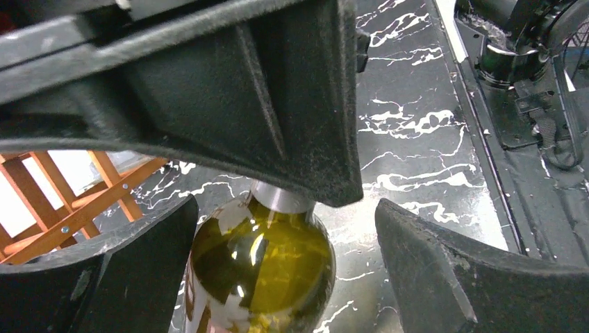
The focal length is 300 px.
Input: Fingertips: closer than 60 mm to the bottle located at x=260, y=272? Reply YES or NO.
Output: YES
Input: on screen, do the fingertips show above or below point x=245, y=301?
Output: above
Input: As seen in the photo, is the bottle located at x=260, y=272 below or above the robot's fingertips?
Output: below
